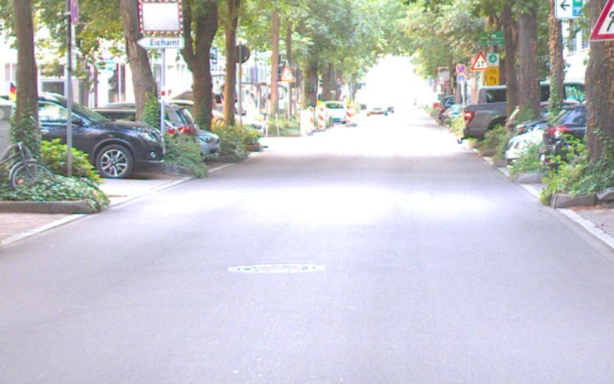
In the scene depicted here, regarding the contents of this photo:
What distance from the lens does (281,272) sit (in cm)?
2122

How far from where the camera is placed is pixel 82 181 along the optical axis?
3455 centimetres

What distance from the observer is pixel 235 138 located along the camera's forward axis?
6190 cm

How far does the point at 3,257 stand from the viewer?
24.8 metres

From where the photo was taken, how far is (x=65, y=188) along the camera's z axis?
34.4m

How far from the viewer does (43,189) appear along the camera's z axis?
34306mm

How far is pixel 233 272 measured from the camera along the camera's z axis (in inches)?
839
